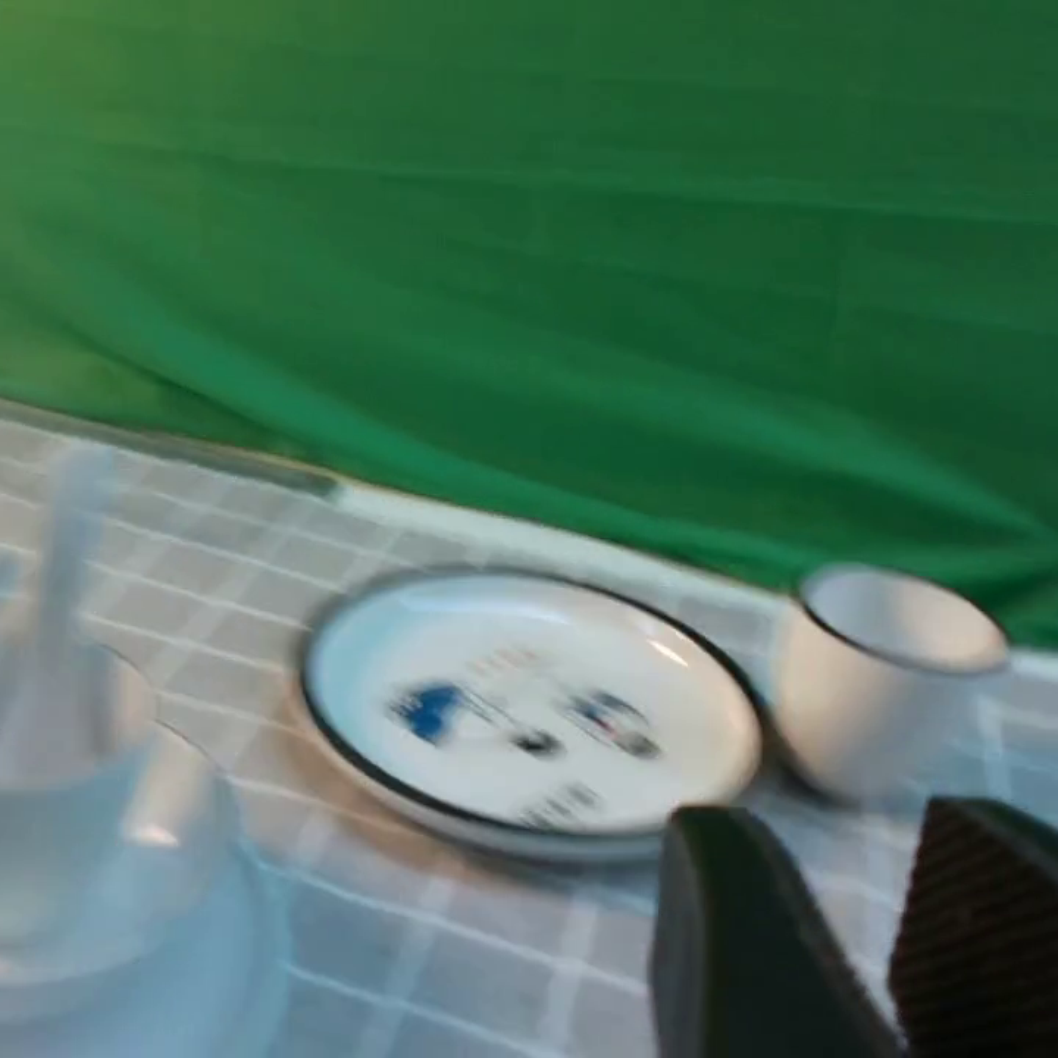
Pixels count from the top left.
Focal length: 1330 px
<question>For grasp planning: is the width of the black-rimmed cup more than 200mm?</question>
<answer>no</answer>
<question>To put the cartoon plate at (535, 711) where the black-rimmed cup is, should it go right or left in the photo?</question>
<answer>right</answer>
